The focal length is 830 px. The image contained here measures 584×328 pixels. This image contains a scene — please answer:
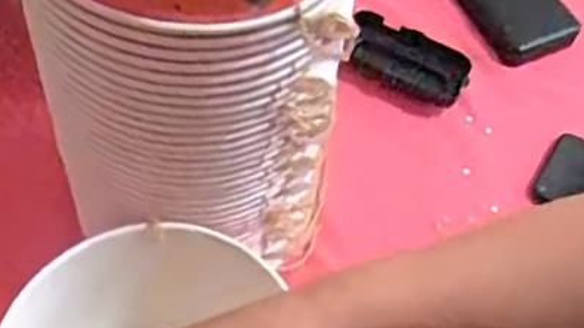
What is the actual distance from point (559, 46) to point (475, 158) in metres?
0.139

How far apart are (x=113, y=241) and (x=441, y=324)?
18.6 cm

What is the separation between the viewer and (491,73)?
2.315 feet

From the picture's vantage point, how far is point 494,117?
687 millimetres

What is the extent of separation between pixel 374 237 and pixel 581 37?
0.272m

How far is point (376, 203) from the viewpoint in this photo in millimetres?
628

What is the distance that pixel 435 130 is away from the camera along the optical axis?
67.6 centimetres

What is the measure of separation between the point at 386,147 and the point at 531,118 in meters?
0.131

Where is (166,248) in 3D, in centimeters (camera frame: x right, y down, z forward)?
(-7.0, 4.8, 46.0)

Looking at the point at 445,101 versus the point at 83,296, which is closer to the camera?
the point at 83,296

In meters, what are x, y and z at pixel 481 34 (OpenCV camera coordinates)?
(0.163, -0.111, 0.720)

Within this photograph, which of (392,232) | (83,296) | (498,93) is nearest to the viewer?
(83,296)

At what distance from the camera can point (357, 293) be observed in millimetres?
372

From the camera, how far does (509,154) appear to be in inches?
26.45

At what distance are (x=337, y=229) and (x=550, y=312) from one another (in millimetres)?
256

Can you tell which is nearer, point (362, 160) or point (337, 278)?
point (337, 278)

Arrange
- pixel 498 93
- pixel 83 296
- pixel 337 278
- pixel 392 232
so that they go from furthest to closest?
1. pixel 498 93
2. pixel 392 232
3. pixel 83 296
4. pixel 337 278

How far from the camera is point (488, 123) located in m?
0.683

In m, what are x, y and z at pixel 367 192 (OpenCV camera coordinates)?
(0.057, 0.022, 0.627)

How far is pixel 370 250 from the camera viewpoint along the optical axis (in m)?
0.618

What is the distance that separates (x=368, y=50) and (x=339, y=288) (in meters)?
0.351

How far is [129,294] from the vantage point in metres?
0.460
